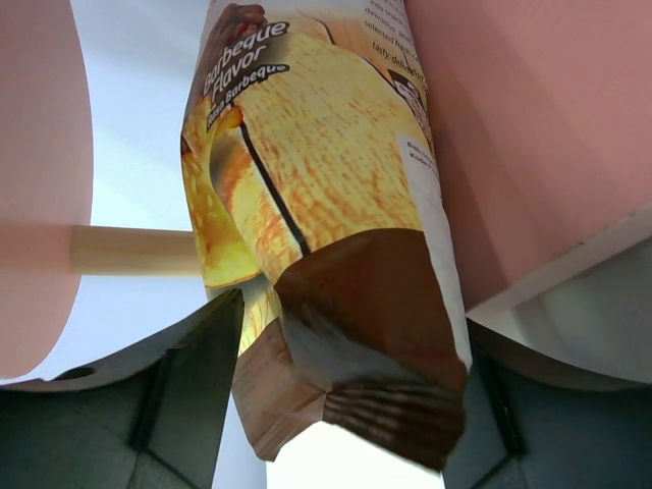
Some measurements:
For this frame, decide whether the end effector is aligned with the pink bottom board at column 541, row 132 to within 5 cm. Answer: no
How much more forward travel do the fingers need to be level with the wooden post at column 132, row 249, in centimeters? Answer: Close to 7.0 cm.
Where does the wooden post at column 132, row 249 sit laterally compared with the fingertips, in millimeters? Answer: About 114 mm left, I think.
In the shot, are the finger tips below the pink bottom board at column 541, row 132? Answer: Yes.
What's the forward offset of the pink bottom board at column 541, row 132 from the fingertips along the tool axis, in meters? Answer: Close to 0.006 m.
